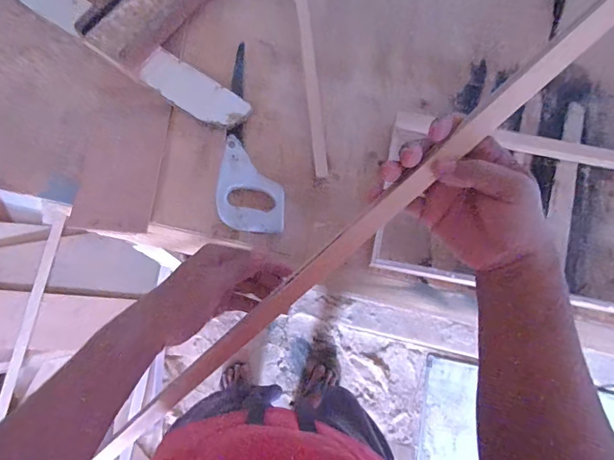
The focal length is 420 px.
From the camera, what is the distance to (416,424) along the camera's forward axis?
4.215ft

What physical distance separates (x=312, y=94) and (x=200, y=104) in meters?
0.191

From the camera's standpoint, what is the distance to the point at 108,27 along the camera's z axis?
0.678m

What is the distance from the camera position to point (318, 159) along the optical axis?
2.223 feet

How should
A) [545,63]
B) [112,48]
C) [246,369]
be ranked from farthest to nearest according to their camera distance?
1. [246,369]
2. [112,48]
3. [545,63]

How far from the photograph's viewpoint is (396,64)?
75.4 cm

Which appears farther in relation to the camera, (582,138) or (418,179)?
(582,138)

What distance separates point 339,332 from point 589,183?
2.810 ft

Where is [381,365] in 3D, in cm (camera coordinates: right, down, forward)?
(23.4, 43.1, 134.1)

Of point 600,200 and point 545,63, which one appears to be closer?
point 545,63

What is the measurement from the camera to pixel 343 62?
0.746 m

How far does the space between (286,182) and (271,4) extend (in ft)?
1.121

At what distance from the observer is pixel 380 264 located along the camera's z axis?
629 mm

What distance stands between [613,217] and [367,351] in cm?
83.3

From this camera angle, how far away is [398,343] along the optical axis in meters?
1.354

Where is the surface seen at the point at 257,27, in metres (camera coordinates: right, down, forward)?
(-0.089, -0.360, 0.737)

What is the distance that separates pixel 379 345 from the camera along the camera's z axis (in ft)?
4.457

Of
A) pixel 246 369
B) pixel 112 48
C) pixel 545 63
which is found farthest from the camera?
pixel 246 369

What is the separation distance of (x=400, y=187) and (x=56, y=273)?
1.229 m

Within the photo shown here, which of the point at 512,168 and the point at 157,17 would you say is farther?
the point at 157,17

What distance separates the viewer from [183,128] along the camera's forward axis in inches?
27.32

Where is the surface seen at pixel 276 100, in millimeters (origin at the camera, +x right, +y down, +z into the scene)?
(-53, -222, 711)

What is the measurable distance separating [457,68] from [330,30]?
23.3 cm
